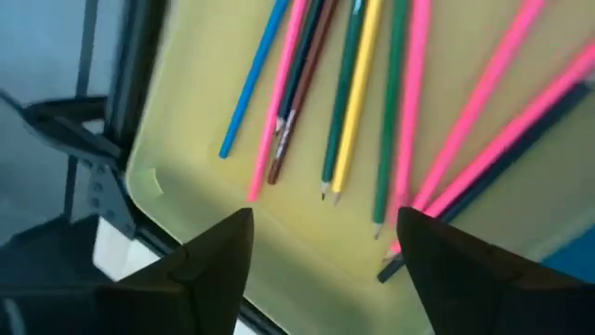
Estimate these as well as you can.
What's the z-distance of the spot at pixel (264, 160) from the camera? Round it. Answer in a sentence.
The distance from the camera to the spot at pixel (264, 160) is 9 inches.
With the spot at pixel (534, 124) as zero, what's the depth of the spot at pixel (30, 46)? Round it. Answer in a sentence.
Along the optical axis, the spot at pixel (30, 46) lies beyond the spot at pixel (534, 124) by 56 inches.
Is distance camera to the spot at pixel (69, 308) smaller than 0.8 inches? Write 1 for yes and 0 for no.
0
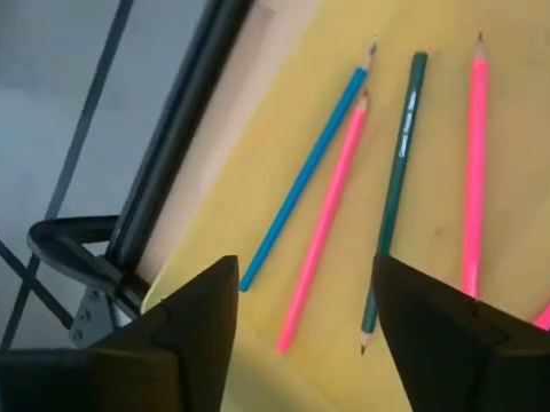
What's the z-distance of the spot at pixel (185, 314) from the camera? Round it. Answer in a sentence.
The distance from the camera to the spot at pixel (185, 314) is 3 inches.
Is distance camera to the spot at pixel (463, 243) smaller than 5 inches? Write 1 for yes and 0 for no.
0
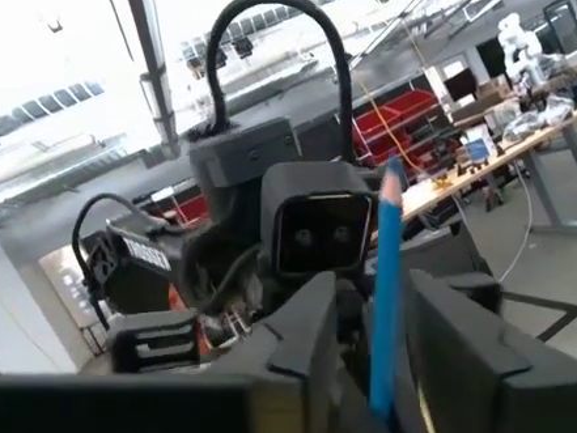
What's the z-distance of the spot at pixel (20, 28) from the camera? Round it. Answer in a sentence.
The distance from the camera to the spot at pixel (20, 28) is 122 inches.
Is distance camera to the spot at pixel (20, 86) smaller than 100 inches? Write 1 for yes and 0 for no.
0
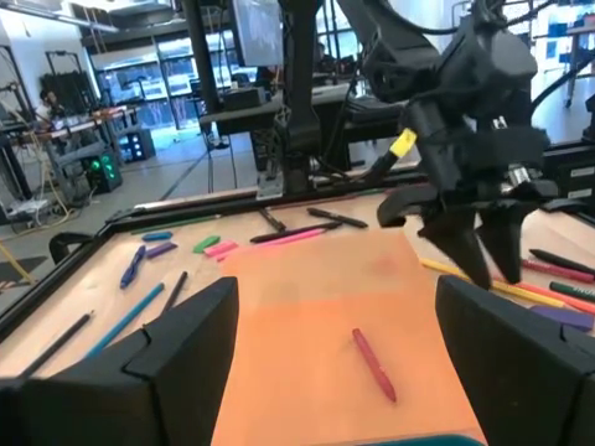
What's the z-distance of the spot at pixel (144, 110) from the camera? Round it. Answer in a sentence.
The distance from the camera to the spot at pixel (144, 110) is 209 inches.
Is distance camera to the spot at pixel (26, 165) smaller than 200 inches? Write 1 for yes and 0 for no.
1
